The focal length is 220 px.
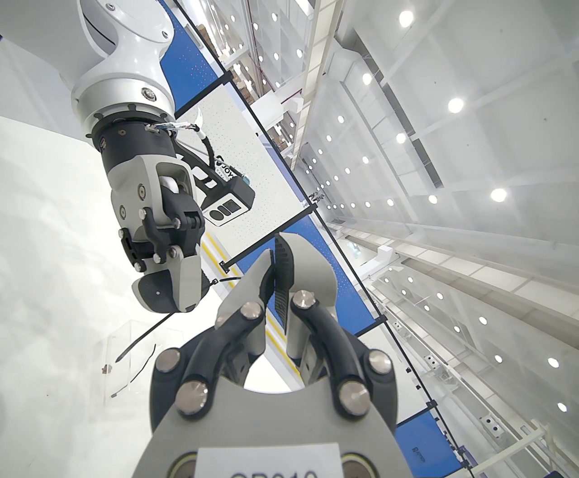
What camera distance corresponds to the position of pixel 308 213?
5.461 ft

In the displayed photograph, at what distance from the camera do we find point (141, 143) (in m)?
0.17

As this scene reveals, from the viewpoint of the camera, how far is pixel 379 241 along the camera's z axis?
19.973ft

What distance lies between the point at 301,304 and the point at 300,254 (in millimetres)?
23

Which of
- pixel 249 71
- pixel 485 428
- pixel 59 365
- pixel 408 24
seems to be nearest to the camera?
pixel 59 365

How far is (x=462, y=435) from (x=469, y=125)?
4.97 meters

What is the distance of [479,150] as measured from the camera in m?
3.06

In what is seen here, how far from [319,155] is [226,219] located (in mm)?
7111

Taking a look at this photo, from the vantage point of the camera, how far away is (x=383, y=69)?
357.9cm

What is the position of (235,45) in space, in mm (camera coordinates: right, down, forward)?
(-1177, -4789, 5320)

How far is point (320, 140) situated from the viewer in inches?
263.41

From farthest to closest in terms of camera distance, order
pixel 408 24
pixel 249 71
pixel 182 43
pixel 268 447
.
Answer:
pixel 249 71, pixel 408 24, pixel 182 43, pixel 268 447

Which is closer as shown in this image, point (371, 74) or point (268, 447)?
point (268, 447)

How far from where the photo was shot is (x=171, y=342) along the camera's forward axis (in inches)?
14.48

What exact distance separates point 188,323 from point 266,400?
1.426 ft

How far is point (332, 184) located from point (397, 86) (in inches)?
140.27

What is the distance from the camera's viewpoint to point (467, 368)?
4.56 meters

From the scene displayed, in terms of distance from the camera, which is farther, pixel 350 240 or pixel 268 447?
pixel 350 240

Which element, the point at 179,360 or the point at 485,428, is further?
the point at 485,428

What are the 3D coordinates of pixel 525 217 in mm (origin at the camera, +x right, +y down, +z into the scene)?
(3483, -289, 2925)

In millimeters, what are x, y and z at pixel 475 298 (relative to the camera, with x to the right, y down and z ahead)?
(3505, 1119, 3862)

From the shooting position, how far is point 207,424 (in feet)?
0.17

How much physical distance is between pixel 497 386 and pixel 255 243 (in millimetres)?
5792
